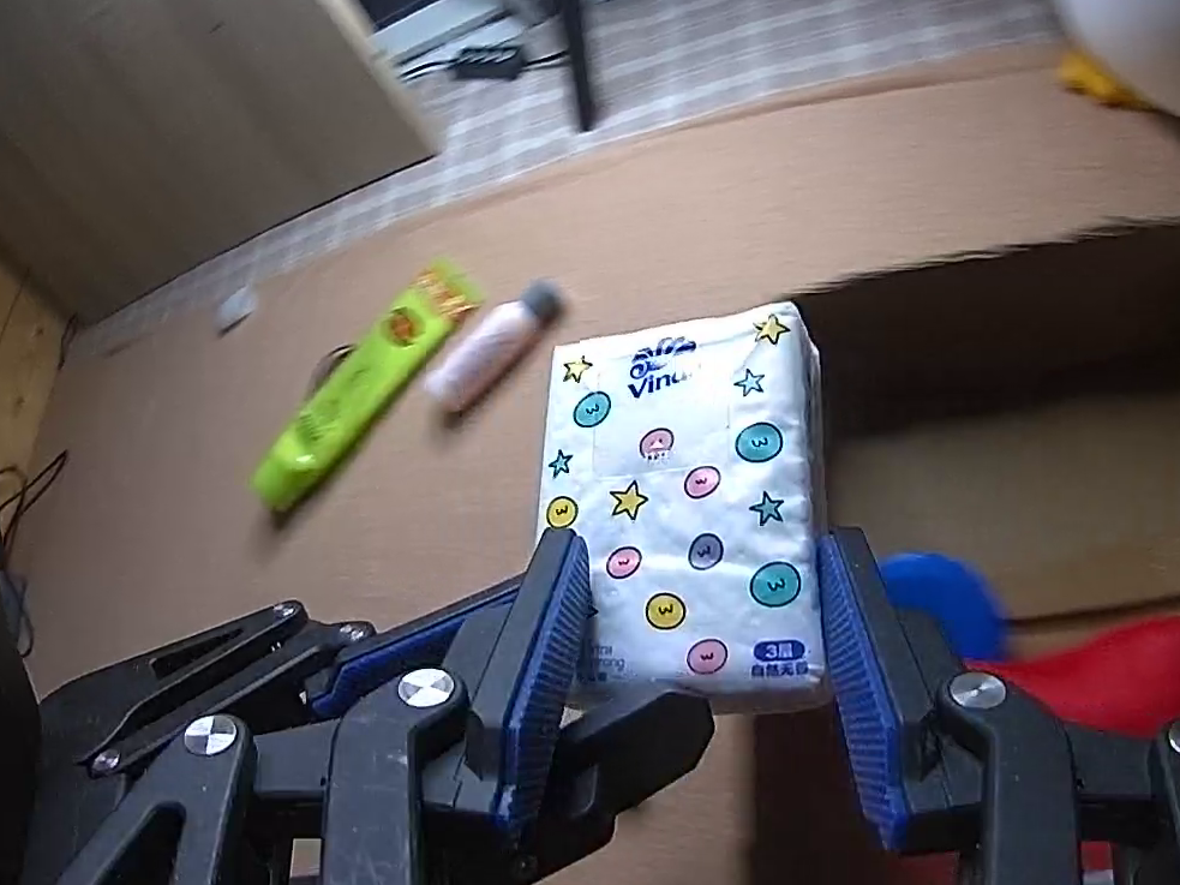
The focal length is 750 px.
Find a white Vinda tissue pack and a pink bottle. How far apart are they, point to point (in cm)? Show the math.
White Vinda tissue pack: at (684, 486), depth ≈ 12.1 cm
Pink bottle: at (492, 348), depth ≈ 31.4 cm
Gap in the image plane ≈ 9.1 cm
Depth gap = 31.4 − 12.1 = 19.3 cm
Total distance = √(gap in the image plane² + depth gap²) = √(9.1² + 19.3²) = 21.3 cm
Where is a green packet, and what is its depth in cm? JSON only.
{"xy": [360, 396], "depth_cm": 34.1}
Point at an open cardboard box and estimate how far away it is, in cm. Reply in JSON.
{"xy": [1061, 256], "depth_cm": 18.3}
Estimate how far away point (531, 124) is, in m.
0.41
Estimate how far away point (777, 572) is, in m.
0.11
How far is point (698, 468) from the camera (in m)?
0.12
